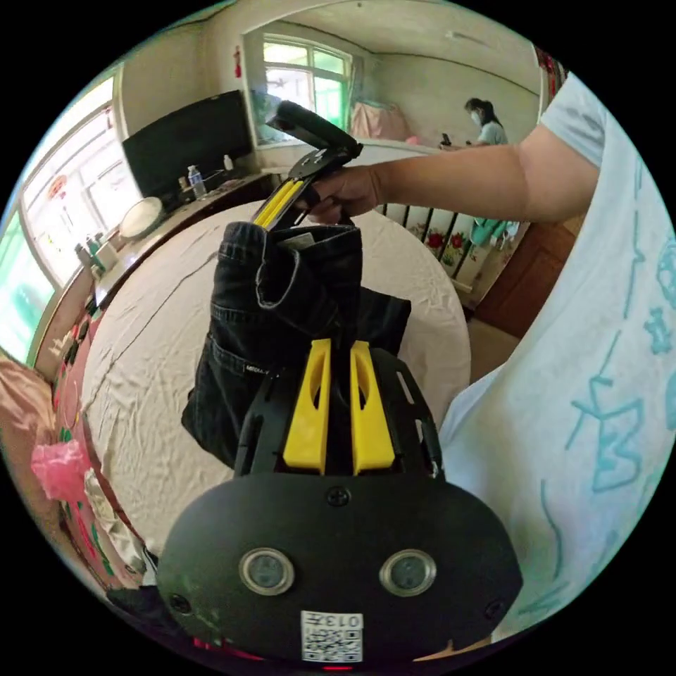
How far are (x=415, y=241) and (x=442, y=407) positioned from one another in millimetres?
581

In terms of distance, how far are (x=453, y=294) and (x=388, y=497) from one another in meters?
0.590

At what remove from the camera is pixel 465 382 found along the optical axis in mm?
385

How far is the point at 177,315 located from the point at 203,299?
10.3 centimetres

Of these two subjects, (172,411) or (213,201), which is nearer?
(172,411)

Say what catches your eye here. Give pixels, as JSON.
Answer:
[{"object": "beige sheet", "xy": [154, 339]}, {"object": "black jeans", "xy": [281, 302]}, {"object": "dark screen", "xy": [186, 141]}]

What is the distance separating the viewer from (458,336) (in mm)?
444

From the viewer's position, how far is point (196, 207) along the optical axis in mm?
951

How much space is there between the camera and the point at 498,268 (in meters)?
1.044

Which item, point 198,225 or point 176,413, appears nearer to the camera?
point 176,413

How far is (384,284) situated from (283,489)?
0.547m

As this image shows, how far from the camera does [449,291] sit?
1.704ft

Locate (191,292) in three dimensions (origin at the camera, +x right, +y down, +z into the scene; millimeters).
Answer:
(-511, -177, 552)

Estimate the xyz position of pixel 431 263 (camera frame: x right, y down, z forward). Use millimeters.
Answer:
(296, -264, 582)

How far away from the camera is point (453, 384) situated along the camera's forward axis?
1.265 feet

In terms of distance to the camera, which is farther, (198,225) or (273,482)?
(198,225)

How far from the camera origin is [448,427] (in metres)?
0.314

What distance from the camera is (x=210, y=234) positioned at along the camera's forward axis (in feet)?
2.465
